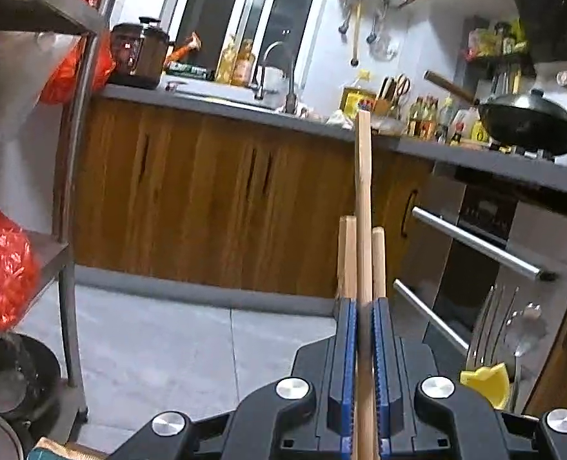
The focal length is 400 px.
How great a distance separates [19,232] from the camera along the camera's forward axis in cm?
52.3

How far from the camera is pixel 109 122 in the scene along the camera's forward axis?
133.0 cm

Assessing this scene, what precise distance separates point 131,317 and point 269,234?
0.617 meters

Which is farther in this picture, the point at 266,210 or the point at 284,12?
the point at 284,12

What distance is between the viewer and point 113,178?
1.387m

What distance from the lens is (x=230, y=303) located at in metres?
1.585

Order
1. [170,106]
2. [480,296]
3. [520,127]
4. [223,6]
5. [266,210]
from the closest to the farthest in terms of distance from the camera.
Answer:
[480,296], [520,127], [170,106], [266,210], [223,6]

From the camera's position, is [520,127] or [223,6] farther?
[223,6]

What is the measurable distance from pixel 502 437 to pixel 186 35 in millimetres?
2192

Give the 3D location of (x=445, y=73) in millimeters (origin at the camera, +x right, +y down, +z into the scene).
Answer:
(777, -783, 1739)

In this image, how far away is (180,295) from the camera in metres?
1.546

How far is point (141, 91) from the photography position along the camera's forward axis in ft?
4.279

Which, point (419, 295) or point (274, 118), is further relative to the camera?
point (274, 118)

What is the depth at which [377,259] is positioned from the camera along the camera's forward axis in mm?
139

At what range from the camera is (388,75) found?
6.301ft

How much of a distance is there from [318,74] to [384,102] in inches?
14.94

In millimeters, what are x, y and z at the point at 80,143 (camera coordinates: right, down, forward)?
(-403, -160, 691)

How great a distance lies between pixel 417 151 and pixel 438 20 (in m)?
1.068

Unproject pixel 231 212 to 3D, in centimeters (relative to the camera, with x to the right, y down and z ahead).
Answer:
(-19.4, -6.3, 148.6)

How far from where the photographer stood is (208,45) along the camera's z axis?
6.302ft

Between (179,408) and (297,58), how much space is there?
5.706 feet

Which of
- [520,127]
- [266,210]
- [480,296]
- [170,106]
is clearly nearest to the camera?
[480,296]

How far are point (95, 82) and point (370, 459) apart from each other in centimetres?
133.5
